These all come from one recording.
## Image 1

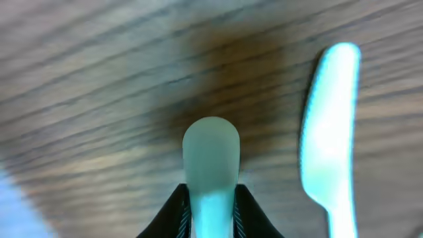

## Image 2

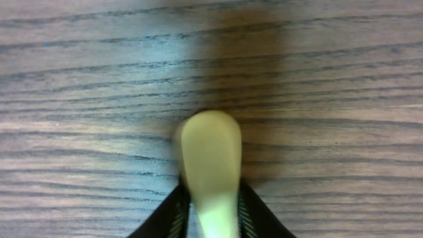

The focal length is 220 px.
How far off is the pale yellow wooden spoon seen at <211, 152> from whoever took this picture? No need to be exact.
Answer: About 3 inches.
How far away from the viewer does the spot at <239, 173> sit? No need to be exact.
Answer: About 4 inches.
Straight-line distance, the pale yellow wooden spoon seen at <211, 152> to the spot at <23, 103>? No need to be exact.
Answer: About 3 inches.
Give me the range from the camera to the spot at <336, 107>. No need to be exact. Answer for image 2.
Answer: About 3 inches.
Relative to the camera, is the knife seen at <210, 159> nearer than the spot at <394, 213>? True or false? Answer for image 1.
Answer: True.
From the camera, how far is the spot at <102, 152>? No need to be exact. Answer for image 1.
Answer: About 4 inches.
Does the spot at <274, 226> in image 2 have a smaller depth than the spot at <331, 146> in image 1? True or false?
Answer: True.
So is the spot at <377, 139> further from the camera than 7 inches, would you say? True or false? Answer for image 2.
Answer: False.
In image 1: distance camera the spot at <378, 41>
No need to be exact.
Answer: About 3 inches.
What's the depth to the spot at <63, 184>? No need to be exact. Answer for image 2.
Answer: About 4 inches.
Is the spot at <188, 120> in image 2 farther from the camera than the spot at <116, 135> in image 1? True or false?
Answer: False.
